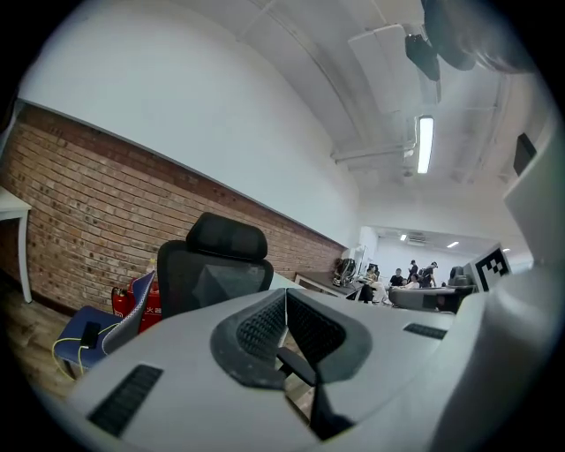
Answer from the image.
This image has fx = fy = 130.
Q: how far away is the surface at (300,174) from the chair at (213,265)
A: Approx. 1.36 metres.
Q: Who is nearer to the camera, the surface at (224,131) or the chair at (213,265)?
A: The chair at (213,265).
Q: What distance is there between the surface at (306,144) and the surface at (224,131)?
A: Approx. 1.05 metres.
